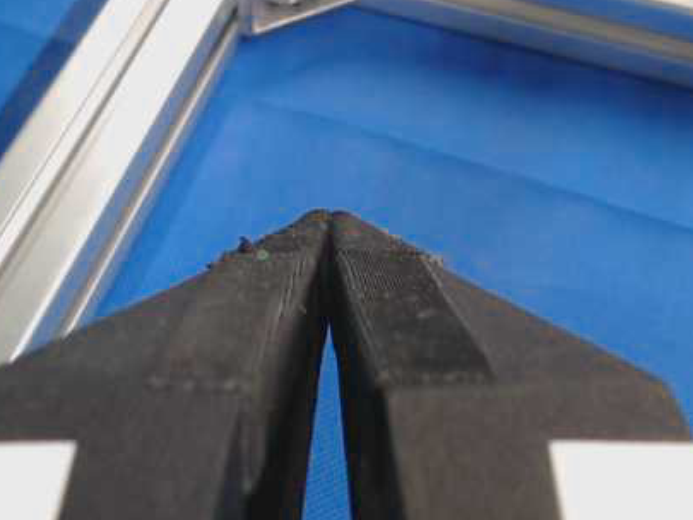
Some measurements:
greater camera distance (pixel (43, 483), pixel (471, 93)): Pixel (471, 93)
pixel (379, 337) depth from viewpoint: 9.3 cm
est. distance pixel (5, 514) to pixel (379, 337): 3.7 cm
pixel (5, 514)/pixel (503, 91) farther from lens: Pixel (503, 91)
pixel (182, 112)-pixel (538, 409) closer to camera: Pixel (538, 409)
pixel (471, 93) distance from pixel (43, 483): 25.8 cm
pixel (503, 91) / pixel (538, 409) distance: 24.9 cm
